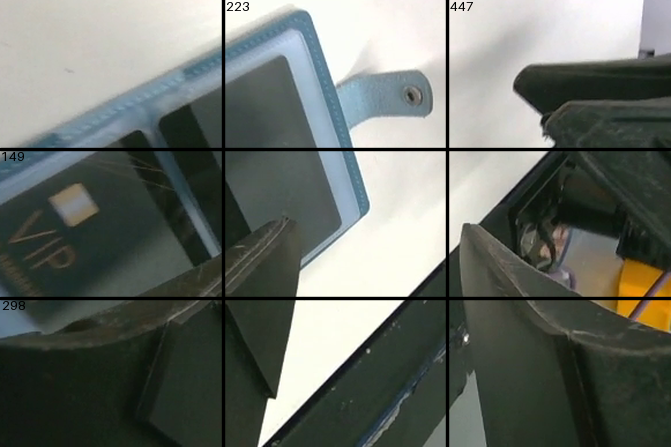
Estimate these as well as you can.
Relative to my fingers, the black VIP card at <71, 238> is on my left.
